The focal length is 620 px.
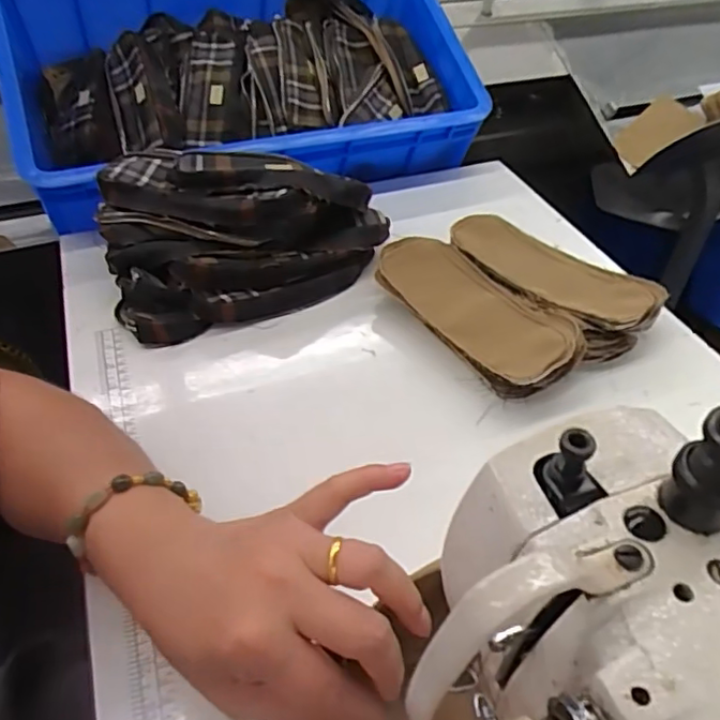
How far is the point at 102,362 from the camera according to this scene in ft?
1.728

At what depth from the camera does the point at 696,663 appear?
148 mm

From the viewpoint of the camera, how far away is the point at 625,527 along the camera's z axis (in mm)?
173

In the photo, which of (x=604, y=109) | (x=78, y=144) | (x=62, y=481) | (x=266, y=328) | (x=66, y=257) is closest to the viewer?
(x=62, y=481)

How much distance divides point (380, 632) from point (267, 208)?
37.9 cm

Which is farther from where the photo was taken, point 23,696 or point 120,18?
point 120,18

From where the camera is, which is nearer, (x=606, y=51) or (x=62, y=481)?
(x=62, y=481)

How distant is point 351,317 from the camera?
0.576 meters

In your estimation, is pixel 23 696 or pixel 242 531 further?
pixel 23 696

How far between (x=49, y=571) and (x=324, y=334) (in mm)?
325

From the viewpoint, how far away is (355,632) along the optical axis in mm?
259

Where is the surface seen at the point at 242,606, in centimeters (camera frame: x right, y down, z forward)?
(-4.9, 10.2, 25.7)

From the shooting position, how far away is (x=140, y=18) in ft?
2.641

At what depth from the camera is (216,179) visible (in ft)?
1.792

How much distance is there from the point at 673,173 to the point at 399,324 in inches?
37.24

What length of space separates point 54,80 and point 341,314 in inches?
20.53

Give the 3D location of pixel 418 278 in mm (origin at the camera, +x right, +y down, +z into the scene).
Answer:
(53, -74, 564)

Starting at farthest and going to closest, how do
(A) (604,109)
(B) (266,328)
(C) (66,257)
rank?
(A) (604,109)
(C) (66,257)
(B) (266,328)

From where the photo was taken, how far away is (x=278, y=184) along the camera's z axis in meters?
0.546

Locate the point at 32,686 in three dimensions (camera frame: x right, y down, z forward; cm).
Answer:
(-22.7, 22.6, 43.1)

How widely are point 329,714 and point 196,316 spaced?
36.3cm

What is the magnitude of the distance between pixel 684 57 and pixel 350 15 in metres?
0.752

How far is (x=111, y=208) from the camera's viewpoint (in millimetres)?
559
